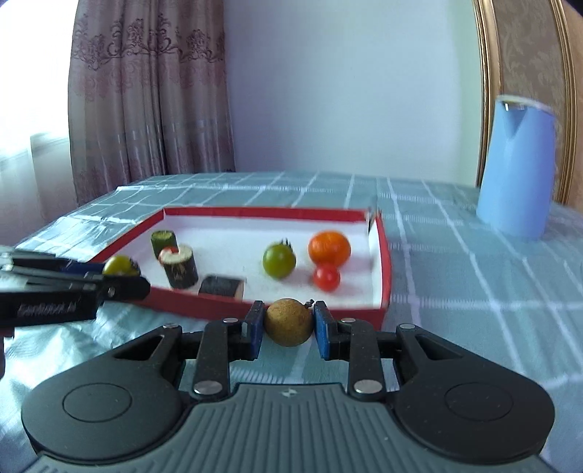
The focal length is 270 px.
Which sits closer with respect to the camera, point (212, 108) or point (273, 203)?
point (273, 203)

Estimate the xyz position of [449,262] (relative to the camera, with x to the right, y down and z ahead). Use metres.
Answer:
(0.194, 0.023, 0.286)

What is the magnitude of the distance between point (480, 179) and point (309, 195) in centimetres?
70.4

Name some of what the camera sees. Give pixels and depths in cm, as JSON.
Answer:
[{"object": "red tray", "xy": [385, 287], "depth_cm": 21.0}, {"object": "plain white wall", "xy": [346, 84], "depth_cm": 99.8}, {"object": "brown fruit", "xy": [289, 322], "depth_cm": 12.6}]

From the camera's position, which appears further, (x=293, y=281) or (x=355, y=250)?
(x=355, y=250)

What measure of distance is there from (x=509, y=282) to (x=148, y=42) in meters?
1.359

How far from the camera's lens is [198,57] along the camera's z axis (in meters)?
1.077

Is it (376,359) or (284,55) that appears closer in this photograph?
(376,359)

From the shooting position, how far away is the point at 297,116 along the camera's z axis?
117.8 cm

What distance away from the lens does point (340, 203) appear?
0.477m

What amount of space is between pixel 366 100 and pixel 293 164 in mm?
477

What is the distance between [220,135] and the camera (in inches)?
54.54

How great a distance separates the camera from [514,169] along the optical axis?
1.031 ft

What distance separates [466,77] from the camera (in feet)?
2.372

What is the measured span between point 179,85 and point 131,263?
3.793 ft

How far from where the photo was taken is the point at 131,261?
184 millimetres

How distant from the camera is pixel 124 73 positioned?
769mm

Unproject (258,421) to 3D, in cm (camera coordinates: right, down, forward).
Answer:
(-0.6, 3.6, 4.6)
